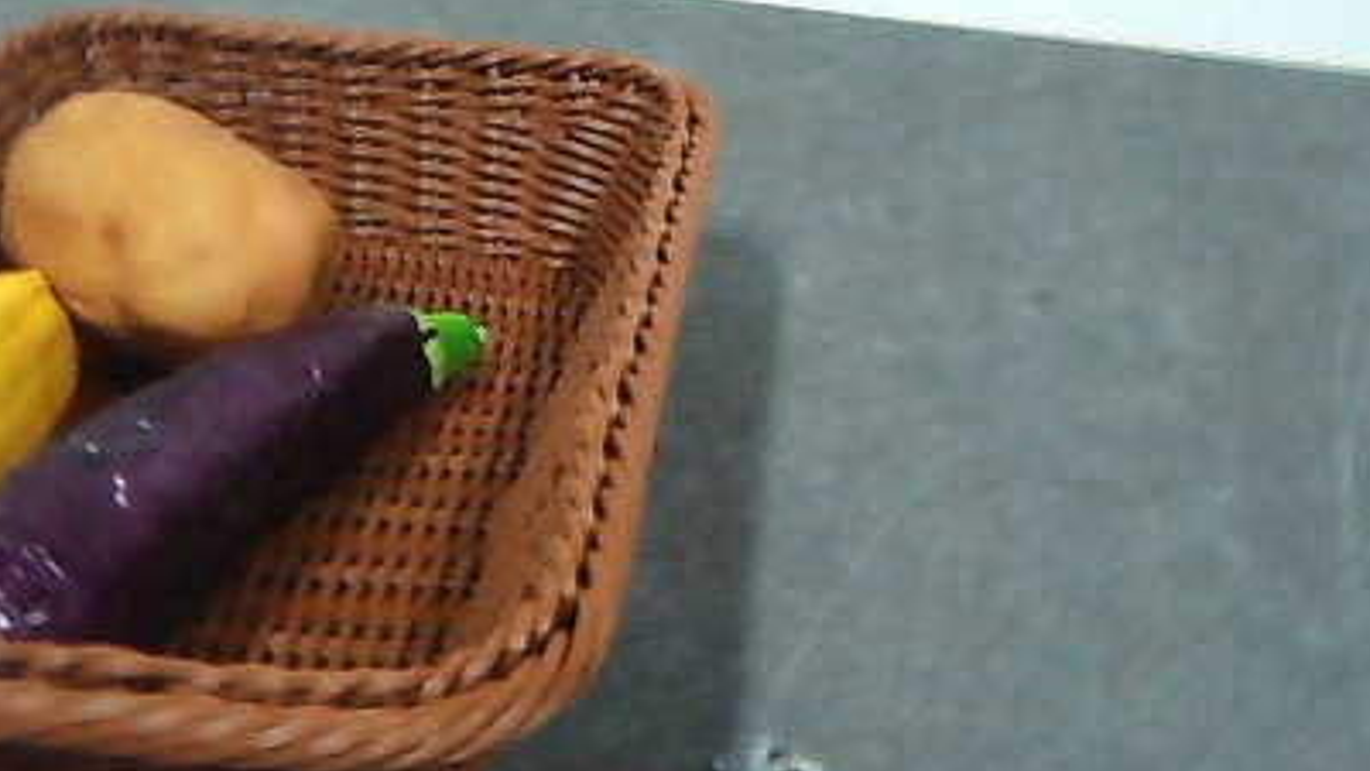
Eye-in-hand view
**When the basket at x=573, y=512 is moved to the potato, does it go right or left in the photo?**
left

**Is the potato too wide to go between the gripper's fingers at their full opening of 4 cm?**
yes

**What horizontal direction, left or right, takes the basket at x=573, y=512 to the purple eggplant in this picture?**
left

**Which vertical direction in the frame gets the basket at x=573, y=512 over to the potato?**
up

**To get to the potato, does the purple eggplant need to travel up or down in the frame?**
up

